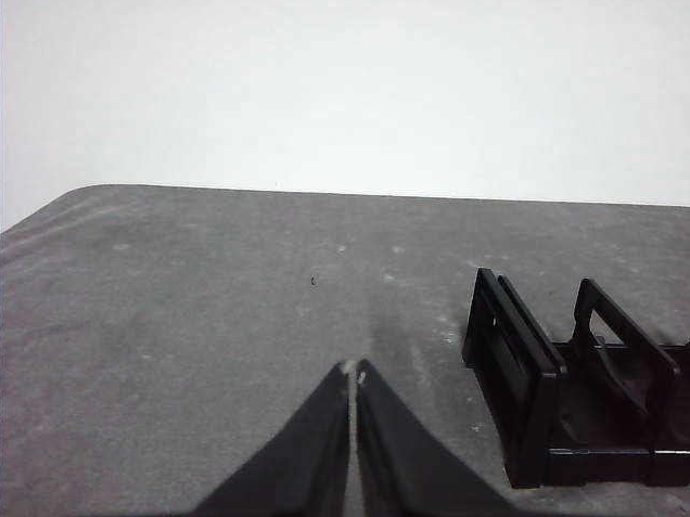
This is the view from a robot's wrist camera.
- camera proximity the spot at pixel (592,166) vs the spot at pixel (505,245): spot at pixel (505,245)
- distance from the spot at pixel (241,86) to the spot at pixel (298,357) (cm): 46.0
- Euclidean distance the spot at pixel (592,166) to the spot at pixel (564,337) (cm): 42.1
